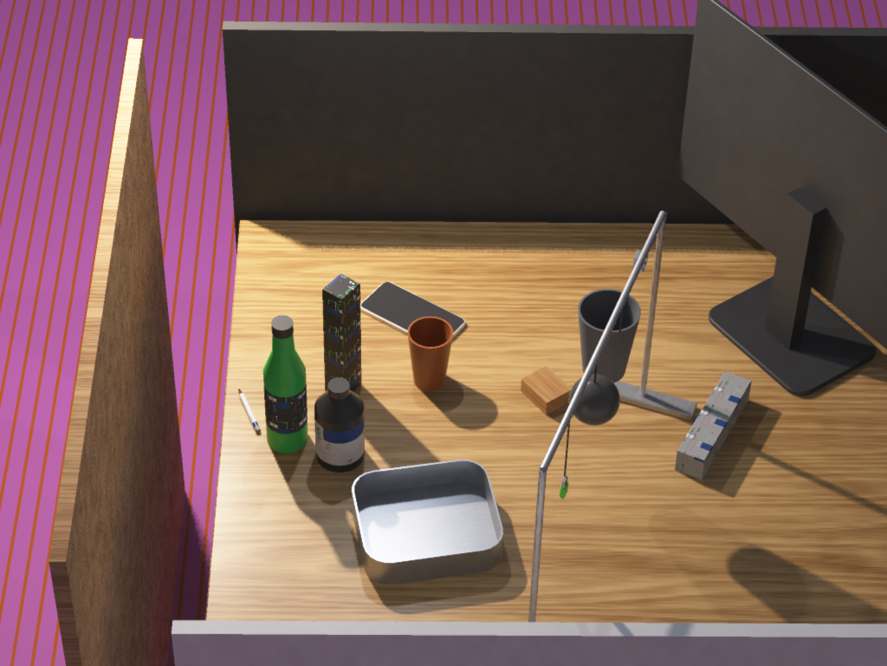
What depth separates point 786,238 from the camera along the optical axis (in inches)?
127.84

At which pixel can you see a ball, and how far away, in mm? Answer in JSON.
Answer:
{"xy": [597, 401], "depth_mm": 2869}

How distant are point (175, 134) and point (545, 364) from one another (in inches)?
64.67

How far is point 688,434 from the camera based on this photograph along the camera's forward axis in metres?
3.190

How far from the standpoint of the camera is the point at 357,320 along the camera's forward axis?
320.5 centimetres

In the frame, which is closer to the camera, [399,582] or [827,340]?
[399,582]

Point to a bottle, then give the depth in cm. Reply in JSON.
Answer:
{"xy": [339, 427], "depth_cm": 311.5}

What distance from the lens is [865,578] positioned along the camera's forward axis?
3.058 metres

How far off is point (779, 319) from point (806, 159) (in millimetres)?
283

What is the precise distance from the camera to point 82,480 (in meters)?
2.740

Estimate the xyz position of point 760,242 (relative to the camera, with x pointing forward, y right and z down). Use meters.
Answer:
(3.353, 0.476, -0.136)

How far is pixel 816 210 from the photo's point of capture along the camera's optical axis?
125.07 inches

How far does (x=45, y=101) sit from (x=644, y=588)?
226.6cm

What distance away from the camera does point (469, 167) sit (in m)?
3.507

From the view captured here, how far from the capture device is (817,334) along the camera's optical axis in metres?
3.384

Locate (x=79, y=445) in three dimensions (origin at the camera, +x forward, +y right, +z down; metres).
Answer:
(2.739, -0.446, 0.137)

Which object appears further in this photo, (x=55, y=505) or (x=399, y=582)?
(x=55, y=505)

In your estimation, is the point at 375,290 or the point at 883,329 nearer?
the point at 883,329

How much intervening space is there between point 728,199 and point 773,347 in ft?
0.762
